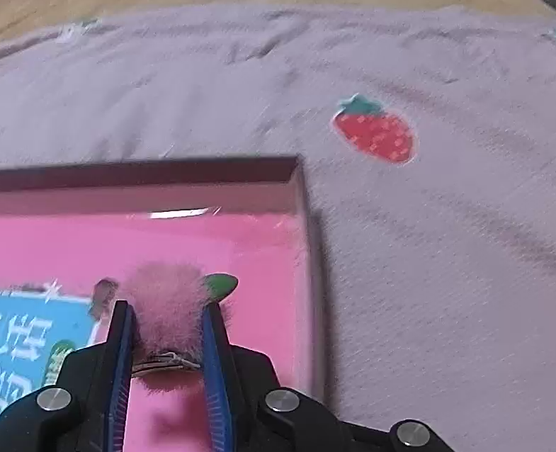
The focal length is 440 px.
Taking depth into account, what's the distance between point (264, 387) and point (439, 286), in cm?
About 14.0 cm apart.

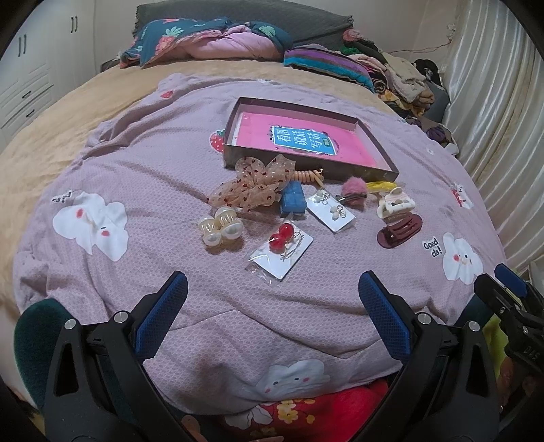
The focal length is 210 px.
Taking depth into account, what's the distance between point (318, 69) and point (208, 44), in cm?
About 67.8 cm apart.

